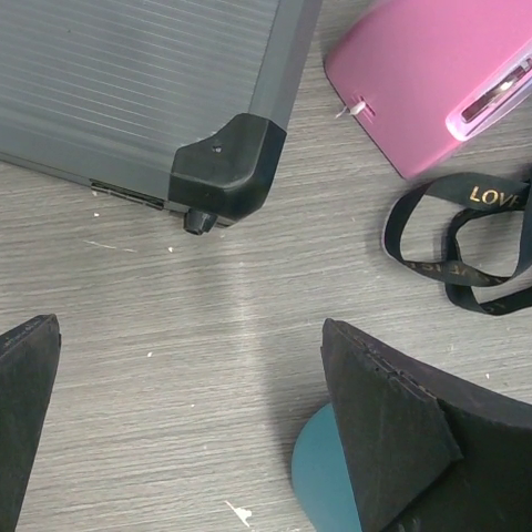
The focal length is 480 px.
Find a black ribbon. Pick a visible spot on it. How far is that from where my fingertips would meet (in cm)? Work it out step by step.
Where the fingertips would meet: at (187, 326), depth ~ 14.9 cm
Black ribbon: at (489, 194), depth ~ 32.7 cm
Ahead = object depth - fingertip depth = 32.7 - 14.9 = 17.8 cm
Right of the fingertips ~ 20.4 cm
Down from the fingertips ~ -6.8 cm
Distance = sqrt(ahead**2 + right**2 + down**2) = sqrt(17.8**2 + 20.4**2 + (-6.8)**2) = 27.9 cm
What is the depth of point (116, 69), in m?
0.23
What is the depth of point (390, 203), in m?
0.34
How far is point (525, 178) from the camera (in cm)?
34.0
